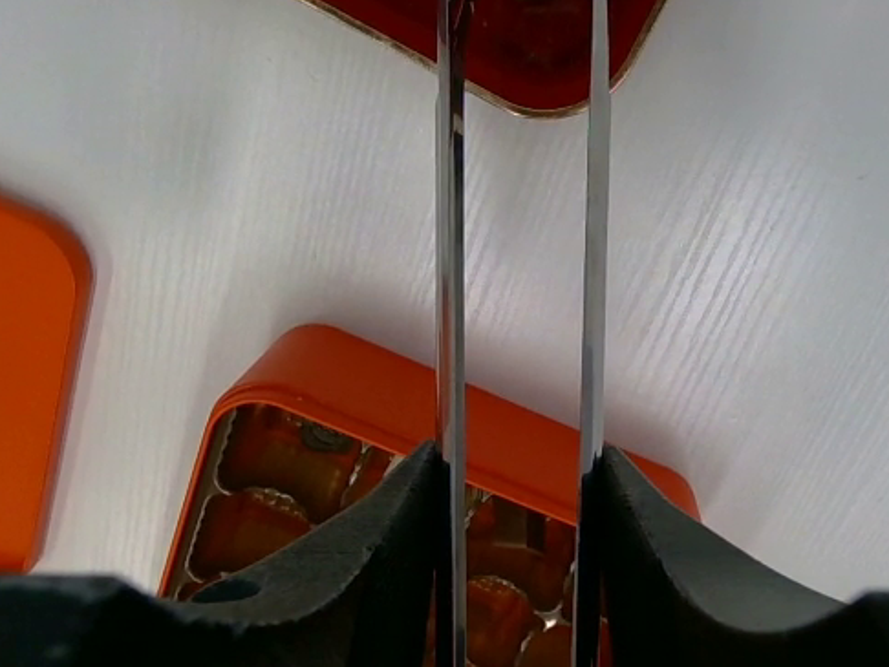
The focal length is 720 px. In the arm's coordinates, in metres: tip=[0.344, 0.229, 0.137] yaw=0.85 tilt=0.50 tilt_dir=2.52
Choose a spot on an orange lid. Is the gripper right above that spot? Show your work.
Orange lid: at (13, 265)
Spot straight below the gripper: (541, 295)
Error right in the image ≈ -0.196 m
Error up in the image ≈ 0.009 m
Image right, in the arm's axes = (cos(yaw), sin(yaw)) = (cos(0.85), sin(0.85)) = (0.660, 0.751)
Image up, in the arm's axes = (-sin(yaw), cos(yaw)) = (-0.751, 0.660)
Move = error right × image right + error up × image up = -0.196 × (0.660, 0.751) + 0.009 × (-0.751, 0.660) = (-0.136, -0.141) m
Goal = tip + move = (0.344, 0.229) + (-0.136, -0.141) = (0.208, 0.088) m
Length of the move = √((-0.136)² + (-0.141)²) = 0.196 m
Lined up (within 0.02 m)? 0.196 ≥ 0.02, so no
